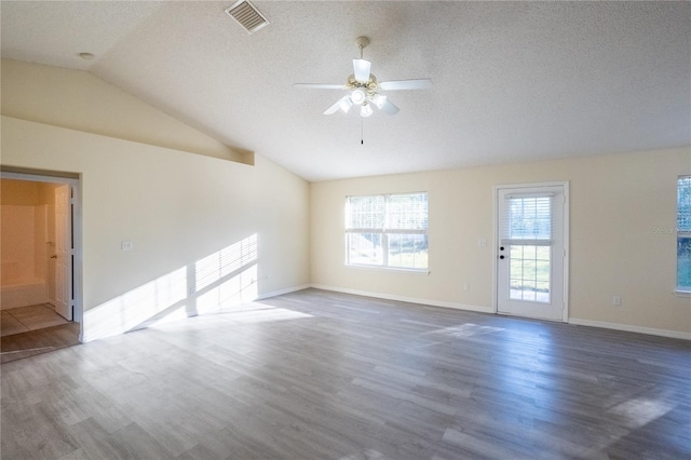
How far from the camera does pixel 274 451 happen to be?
6.40ft

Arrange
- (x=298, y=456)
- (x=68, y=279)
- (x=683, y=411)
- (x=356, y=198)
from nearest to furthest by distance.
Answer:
1. (x=298, y=456)
2. (x=683, y=411)
3. (x=68, y=279)
4. (x=356, y=198)

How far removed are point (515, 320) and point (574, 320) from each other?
78 cm

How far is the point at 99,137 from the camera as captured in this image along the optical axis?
3.92 m

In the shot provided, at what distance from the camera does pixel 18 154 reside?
331 cm

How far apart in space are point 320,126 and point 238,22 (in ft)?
5.93

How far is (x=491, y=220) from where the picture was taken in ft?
16.5

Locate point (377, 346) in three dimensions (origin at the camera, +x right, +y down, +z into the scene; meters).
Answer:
(0.38, 1.37, 3.64)

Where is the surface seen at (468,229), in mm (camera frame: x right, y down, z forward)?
(2071, -9, 5230)

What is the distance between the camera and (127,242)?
165 inches

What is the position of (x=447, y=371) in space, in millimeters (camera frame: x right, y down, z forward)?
(985, 1370, 2986)

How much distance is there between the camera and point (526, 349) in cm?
354

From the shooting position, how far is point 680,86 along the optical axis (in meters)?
2.90

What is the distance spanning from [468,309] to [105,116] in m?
6.14

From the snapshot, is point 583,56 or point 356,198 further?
point 356,198

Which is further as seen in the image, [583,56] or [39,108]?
[39,108]

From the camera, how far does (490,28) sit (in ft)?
8.38

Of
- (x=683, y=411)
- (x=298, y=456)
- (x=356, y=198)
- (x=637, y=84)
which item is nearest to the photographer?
(x=298, y=456)

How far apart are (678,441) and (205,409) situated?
10.8ft

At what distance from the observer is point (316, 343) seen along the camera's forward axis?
3721 mm

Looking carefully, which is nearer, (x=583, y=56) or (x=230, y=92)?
(x=583, y=56)

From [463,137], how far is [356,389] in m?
3.46

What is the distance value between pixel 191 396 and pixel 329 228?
4622 millimetres
